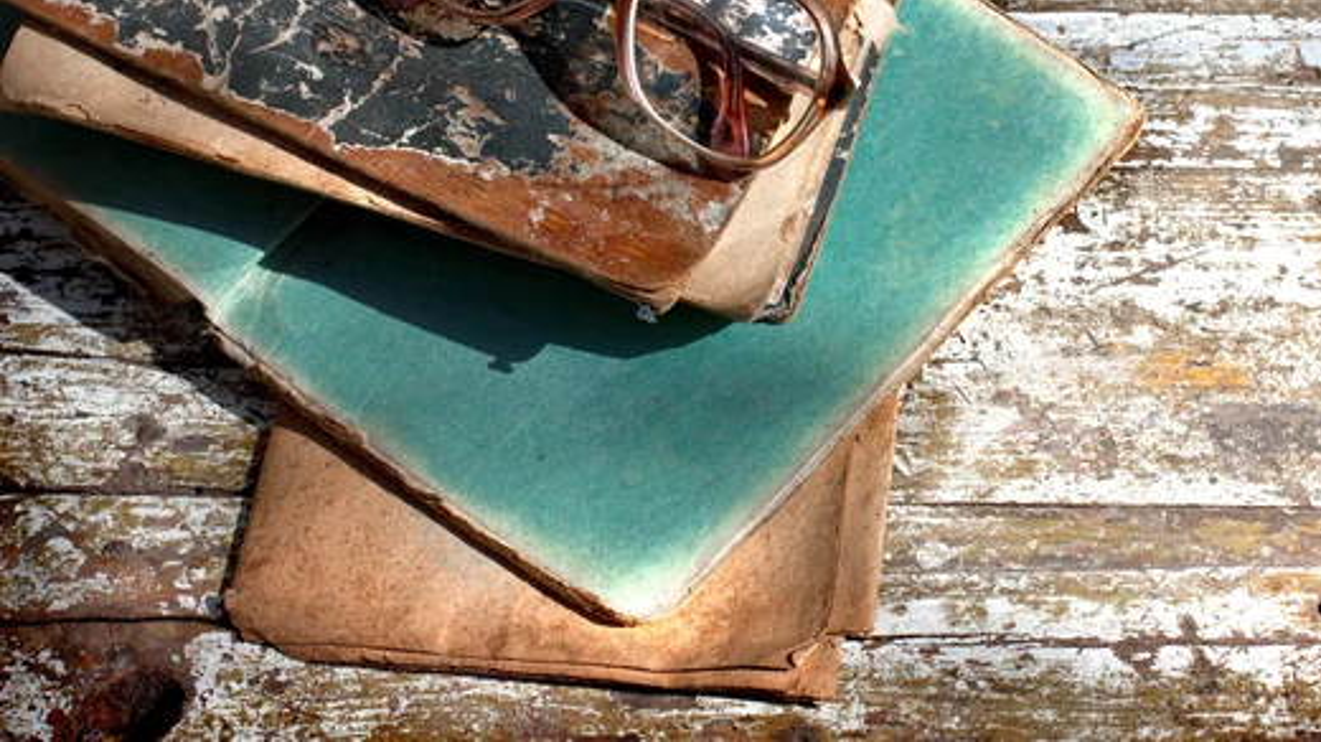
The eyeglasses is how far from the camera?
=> approximately 54 centimetres
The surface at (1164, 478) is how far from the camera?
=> approximately 62 centimetres
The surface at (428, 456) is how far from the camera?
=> approximately 58 centimetres
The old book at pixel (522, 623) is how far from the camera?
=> approximately 59 centimetres
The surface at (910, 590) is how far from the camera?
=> approximately 61 centimetres
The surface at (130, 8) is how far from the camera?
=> approximately 53 centimetres
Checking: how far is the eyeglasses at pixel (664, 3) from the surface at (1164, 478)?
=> approximately 22 centimetres
